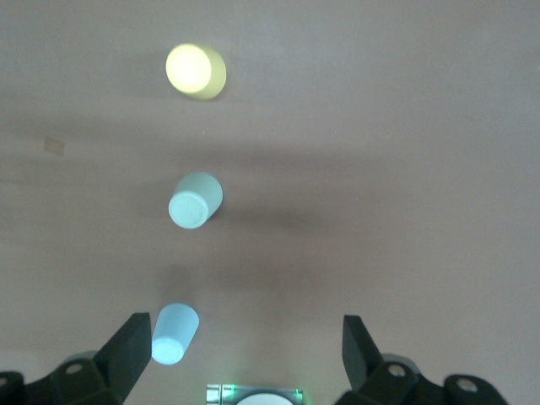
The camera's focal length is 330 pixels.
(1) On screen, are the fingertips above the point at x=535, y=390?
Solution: yes
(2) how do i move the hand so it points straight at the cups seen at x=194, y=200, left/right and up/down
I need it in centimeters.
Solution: left by 9.3 cm; up by 3.1 cm
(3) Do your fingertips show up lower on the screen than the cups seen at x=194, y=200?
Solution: yes
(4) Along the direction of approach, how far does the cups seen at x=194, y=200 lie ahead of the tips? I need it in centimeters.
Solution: about 29.2 cm
